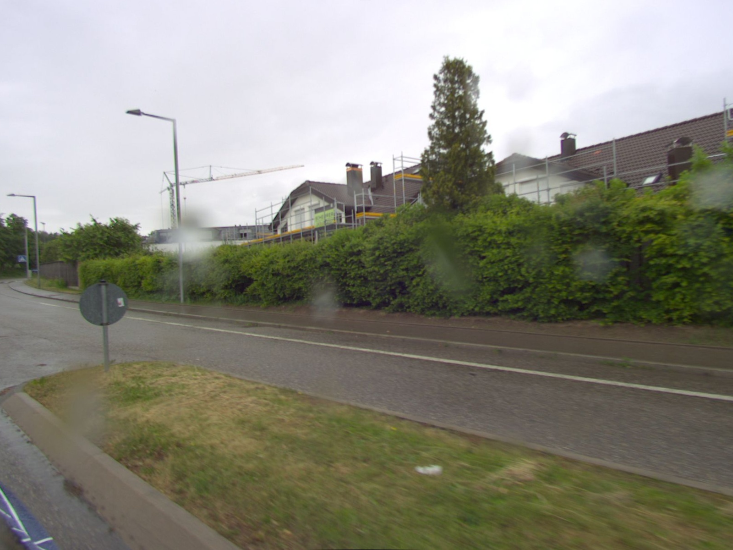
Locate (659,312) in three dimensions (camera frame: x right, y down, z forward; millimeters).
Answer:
(5781, 711, 8981)

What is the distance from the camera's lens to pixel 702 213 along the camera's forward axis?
28.0ft

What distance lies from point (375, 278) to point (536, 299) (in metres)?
4.68

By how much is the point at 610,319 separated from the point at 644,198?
3.06 metres

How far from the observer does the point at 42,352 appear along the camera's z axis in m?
9.54

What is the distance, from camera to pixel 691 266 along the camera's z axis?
819 centimetres

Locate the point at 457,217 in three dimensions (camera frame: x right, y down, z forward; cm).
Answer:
(262, -159, 1309)

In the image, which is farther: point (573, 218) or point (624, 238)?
point (624, 238)

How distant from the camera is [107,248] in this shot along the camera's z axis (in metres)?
35.8

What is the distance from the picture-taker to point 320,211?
24.5 metres

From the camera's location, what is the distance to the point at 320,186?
98.8ft

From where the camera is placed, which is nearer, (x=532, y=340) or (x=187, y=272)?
(x=532, y=340)

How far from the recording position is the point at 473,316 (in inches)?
454

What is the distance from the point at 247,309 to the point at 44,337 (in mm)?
6595

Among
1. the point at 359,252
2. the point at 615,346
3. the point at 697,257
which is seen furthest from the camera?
the point at 359,252

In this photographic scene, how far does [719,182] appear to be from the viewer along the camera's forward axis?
950cm

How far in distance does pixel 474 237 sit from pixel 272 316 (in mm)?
7565

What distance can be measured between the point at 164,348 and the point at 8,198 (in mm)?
41119

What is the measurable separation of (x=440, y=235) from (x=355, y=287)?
15.1ft

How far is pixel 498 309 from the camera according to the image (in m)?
11.1

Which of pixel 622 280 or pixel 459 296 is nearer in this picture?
pixel 622 280

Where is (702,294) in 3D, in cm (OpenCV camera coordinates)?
(604, 33, 820)

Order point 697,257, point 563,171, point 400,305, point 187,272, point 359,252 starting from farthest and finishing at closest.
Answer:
1. point 187,272
2. point 563,171
3. point 359,252
4. point 400,305
5. point 697,257
